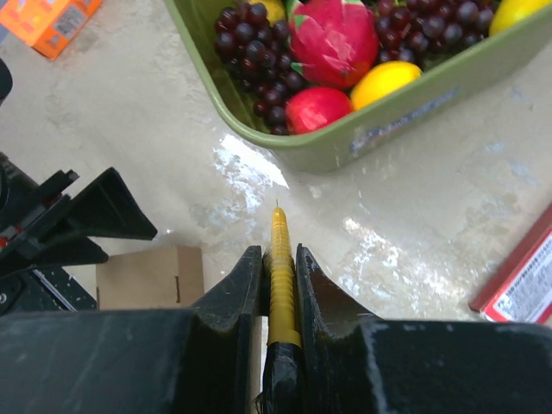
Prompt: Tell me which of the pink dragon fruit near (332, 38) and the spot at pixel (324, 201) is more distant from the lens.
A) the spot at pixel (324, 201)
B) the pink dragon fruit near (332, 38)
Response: A

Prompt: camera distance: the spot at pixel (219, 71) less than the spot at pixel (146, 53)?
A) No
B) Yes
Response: B

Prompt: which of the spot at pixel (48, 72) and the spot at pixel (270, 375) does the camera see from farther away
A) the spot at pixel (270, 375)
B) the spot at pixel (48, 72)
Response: B

